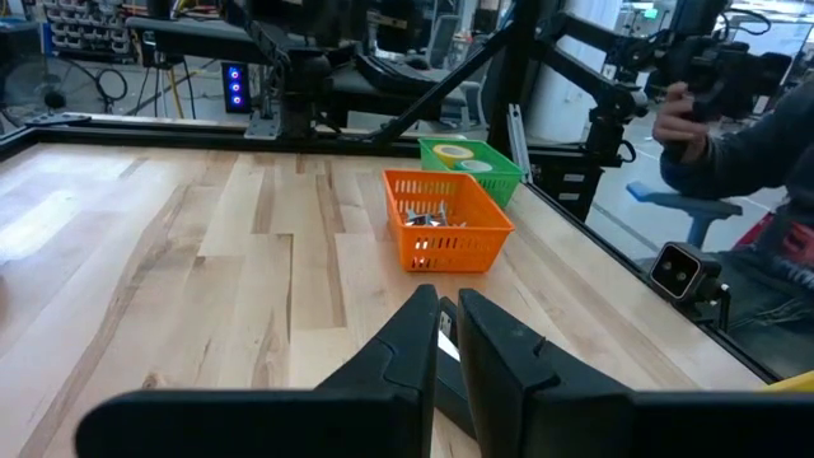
the orange basket at <448, 248> forward offset from the jaw tips along the tool axis:
26.4 centimetres
